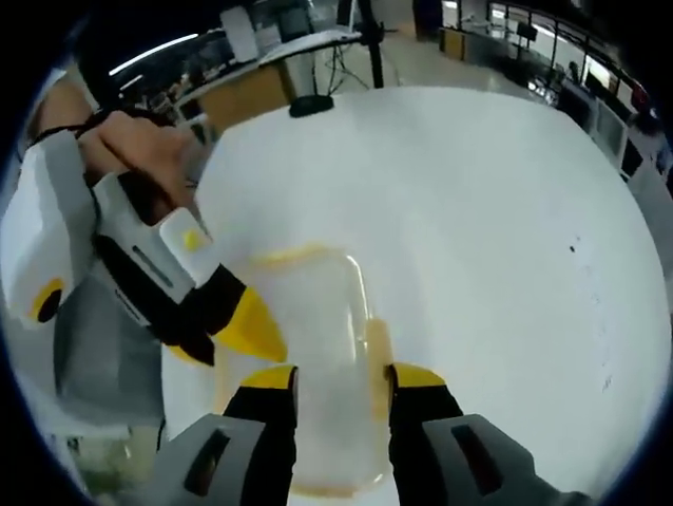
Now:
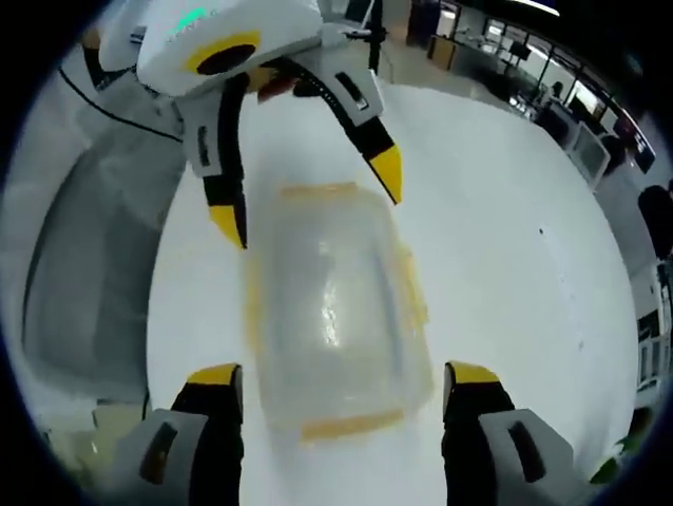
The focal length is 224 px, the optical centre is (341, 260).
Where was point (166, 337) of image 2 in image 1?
[176, 377]
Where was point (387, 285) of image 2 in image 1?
[376, 342]
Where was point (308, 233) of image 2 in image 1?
[295, 283]
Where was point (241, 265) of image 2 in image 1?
hidden
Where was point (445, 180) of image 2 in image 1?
[456, 199]
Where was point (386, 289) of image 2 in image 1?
[375, 346]
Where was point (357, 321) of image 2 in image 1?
[341, 380]
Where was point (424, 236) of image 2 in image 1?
[425, 278]
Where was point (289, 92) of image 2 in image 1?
[285, 113]
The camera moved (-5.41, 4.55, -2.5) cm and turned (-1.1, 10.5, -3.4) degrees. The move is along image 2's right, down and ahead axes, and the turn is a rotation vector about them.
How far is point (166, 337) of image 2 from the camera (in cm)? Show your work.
In image 1: (176, 377)
Lens distortion: too large to triangulate
Depth by eye ≈ 18.4 cm
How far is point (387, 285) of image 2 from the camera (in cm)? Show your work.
In image 1: (376, 342)
Lens distortion: small
Without the rotation = (376, 342) rotated by (1.1, -10.5, 3.4) degrees = (330, 337)
Shift in x = 330 − 387 = -57 px
Pixels from centre = 330 − 341 = -11 px
Depth = (focal length × move right − pixels from centre × move ahead) ÷ shift = (224 × (-5.41) − (-11) × (-2.5)) ÷ (-57) = (-1211.84 − 27.5) ÷ (-57) = -1239.34 ÷ (-57) = 21.7 cm
